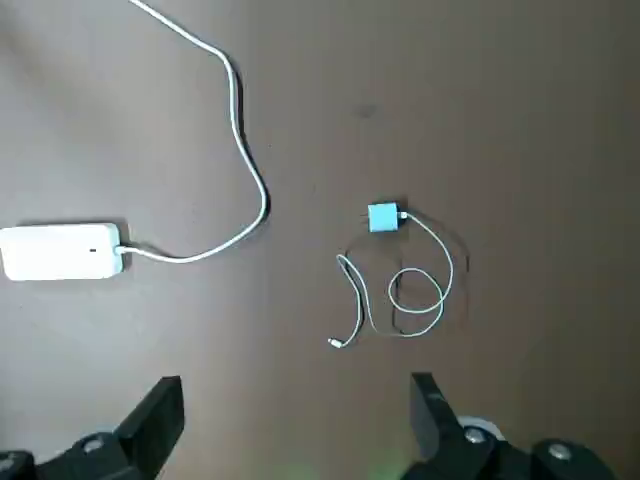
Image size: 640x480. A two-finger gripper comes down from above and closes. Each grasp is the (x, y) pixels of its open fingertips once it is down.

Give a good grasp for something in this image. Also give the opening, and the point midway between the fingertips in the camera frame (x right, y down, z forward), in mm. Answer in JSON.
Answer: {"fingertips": [[387, 196], [390, 234]], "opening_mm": 60, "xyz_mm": [108, -42, 617]}

